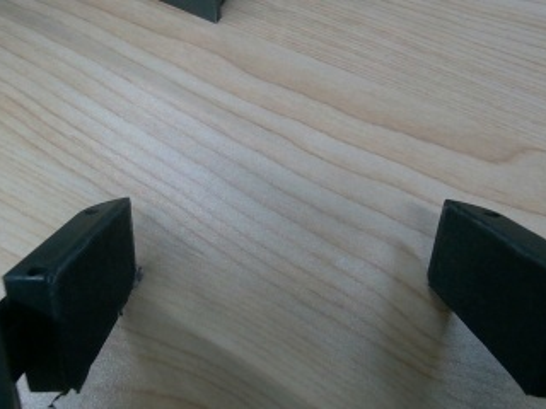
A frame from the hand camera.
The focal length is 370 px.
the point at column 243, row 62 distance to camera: 0.139 m
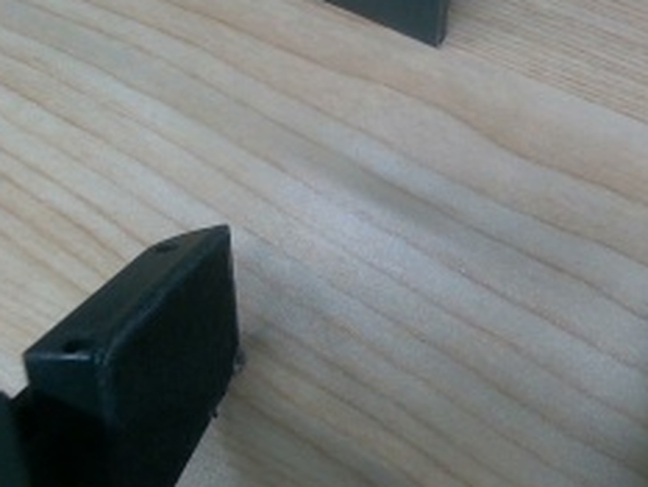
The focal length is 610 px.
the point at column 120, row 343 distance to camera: 0.065 m
